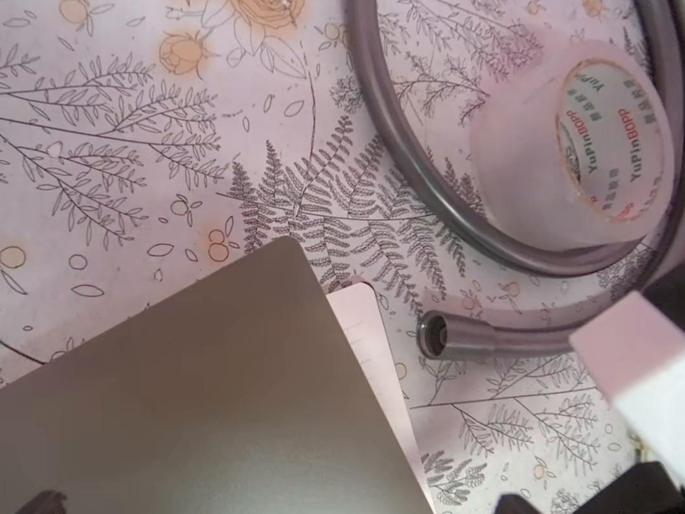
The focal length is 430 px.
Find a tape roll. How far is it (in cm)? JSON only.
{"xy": [548, 195], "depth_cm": 21.7}
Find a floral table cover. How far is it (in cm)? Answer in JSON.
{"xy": [24, 91], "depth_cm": 16.9}
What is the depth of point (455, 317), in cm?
21.6
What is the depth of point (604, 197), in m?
0.255
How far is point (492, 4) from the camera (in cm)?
25.7
